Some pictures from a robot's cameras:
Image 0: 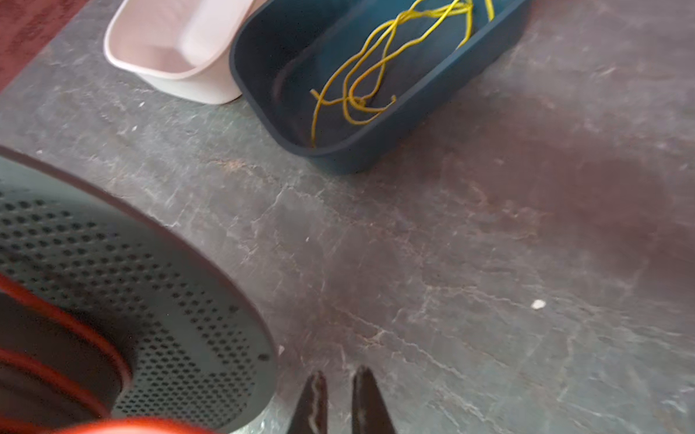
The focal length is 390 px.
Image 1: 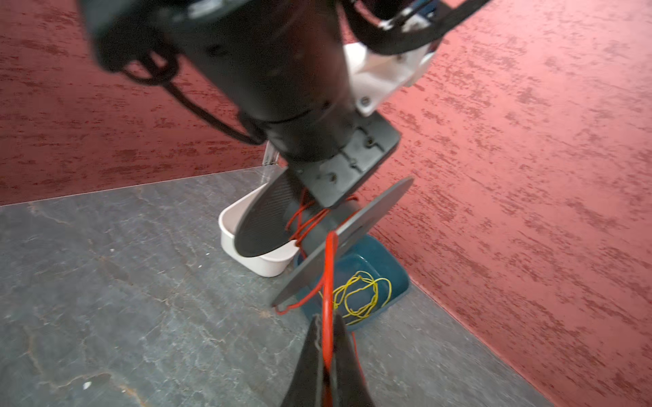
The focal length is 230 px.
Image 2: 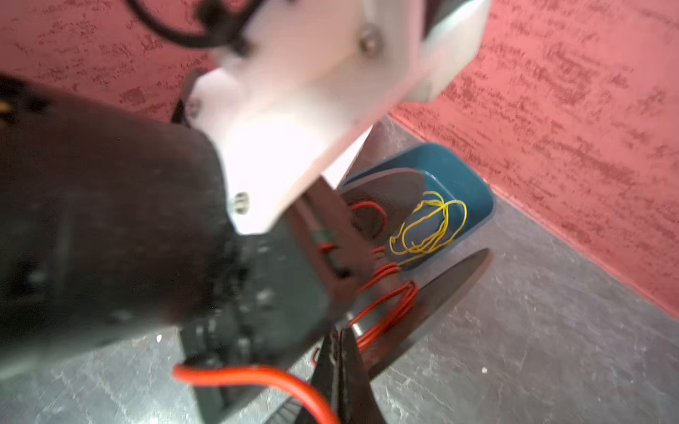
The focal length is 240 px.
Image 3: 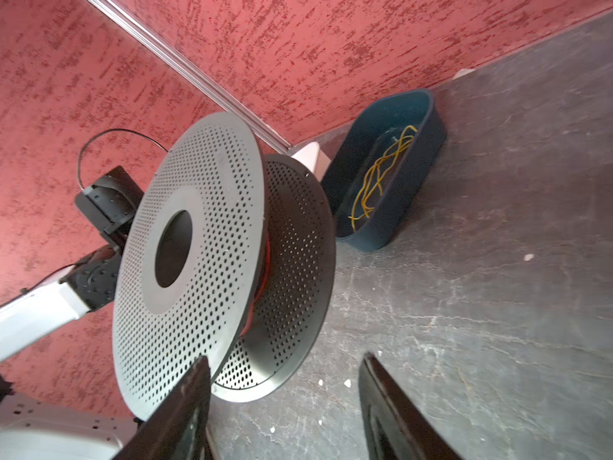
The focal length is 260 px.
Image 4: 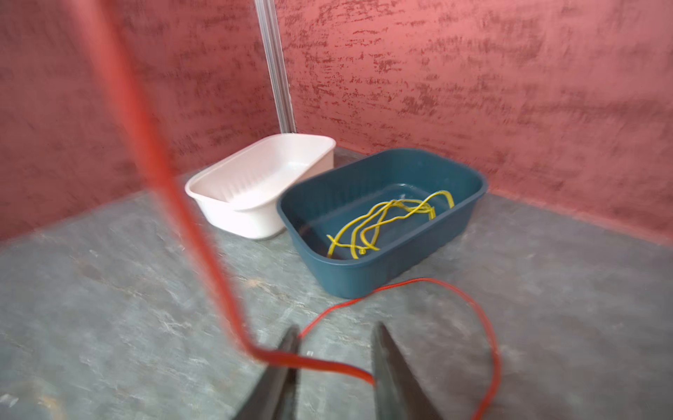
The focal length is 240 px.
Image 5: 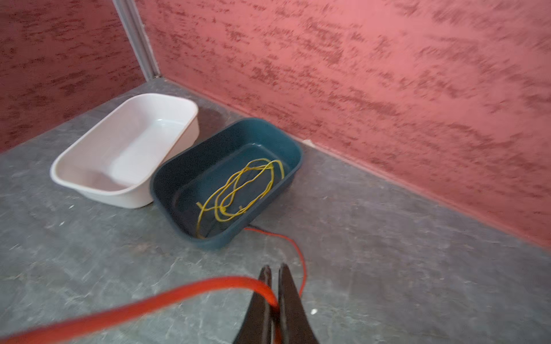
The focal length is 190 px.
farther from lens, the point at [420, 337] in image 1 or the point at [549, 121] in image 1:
point at [420, 337] in image 1
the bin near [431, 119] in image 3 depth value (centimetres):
36.2
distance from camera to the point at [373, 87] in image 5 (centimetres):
33.8
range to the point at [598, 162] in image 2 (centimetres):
35.7
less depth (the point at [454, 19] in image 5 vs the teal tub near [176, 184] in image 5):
point at [454, 19] in image 5
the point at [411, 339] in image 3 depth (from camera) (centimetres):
31.8
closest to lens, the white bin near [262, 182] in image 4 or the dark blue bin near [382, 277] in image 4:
dark blue bin
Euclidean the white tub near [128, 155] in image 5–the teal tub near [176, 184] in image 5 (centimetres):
15.7
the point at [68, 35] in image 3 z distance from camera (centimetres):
56.2
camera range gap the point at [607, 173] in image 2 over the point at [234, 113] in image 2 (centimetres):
29.3
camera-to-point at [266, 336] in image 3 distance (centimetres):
18.5
